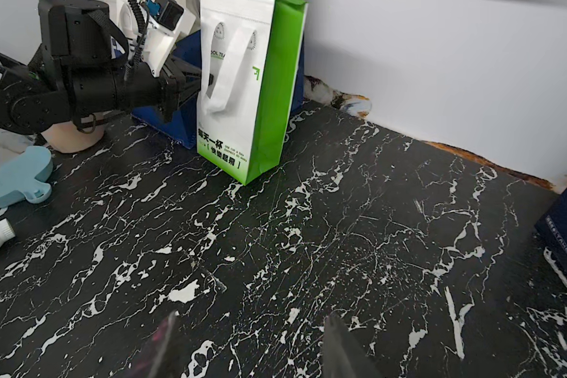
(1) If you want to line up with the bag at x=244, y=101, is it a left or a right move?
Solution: Left.
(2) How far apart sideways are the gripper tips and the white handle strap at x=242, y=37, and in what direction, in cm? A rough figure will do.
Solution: 2 centimetres left.
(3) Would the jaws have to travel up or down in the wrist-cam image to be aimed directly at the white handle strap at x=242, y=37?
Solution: Up.
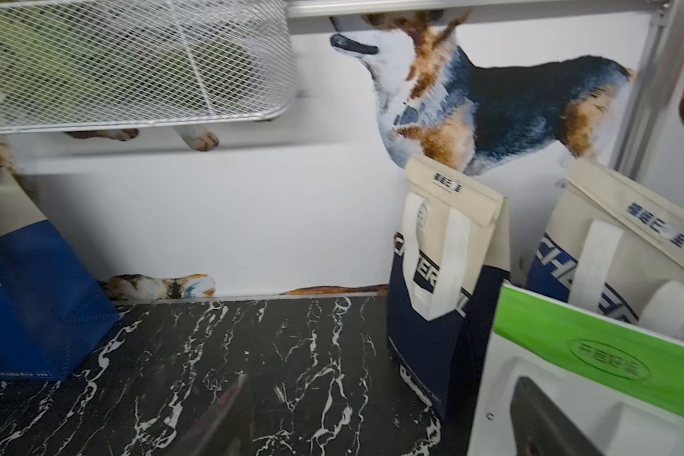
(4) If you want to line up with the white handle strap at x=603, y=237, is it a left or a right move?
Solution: Right.
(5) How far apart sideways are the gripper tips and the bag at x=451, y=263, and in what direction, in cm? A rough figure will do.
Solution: 6 centimetres right.
